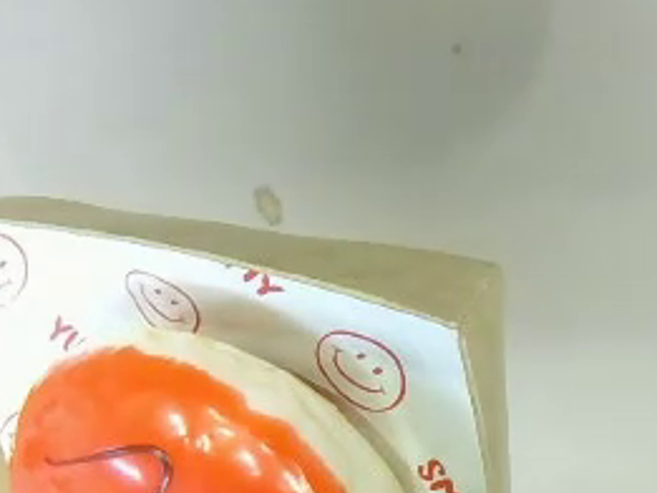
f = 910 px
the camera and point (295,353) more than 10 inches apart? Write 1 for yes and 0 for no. 0
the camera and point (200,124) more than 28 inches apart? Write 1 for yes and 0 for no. 0
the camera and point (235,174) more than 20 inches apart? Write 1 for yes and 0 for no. 0
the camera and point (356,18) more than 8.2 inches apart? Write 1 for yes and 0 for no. 1
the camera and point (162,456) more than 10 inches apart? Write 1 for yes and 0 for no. 0
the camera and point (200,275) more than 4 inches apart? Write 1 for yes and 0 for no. 1
